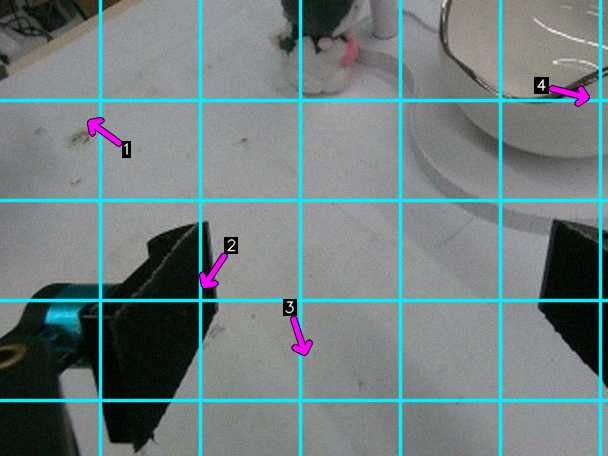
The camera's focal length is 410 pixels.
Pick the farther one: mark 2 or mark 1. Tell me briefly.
Comparing how far mark 2 and mark 1 are from the camera, the farther is mark 1.
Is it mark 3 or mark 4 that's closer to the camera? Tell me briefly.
Out of mark 3 and mark 4, closest to the camera is mark 4.
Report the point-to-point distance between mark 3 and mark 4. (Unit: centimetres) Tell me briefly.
The distance of mark 3 from mark 4 is about 17 centimeters.
